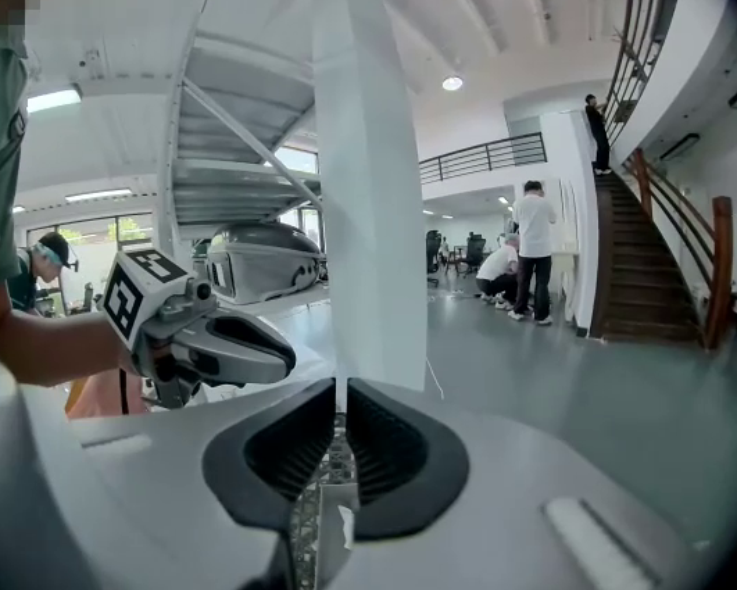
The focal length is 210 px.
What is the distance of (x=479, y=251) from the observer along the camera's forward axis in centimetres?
427.0

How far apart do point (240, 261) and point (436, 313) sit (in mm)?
2218

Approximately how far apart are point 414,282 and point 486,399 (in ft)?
3.118

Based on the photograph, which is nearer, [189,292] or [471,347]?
[189,292]

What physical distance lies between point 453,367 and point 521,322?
1123mm

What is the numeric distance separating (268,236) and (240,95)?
64.8 cm

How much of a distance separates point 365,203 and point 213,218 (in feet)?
3.189

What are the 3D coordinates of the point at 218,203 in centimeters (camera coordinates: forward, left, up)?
(71.0, 62.3, 38.2)

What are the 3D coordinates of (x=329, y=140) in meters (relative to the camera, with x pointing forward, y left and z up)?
(0.547, 0.110, 0.471)

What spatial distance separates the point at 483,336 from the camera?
179.8 centimetres

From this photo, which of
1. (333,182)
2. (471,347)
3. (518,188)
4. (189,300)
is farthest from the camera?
(518,188)

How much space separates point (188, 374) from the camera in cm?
15.7

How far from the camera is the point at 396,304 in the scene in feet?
2.012

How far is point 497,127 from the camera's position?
3.647 metres

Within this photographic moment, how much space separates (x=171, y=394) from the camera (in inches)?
5.80

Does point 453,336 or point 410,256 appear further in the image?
point 453,336

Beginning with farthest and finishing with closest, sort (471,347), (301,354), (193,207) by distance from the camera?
(471,347), (301,354), (193,207)

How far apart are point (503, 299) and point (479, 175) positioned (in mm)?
3476

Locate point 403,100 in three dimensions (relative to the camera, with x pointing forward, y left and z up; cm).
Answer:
(55.9, -13.5, 65.6)

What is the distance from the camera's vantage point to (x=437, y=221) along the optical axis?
19.716 feet

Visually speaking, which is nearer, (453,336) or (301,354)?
(301,354)

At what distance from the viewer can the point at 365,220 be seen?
53.2cm

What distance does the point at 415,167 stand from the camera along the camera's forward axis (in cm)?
61.8
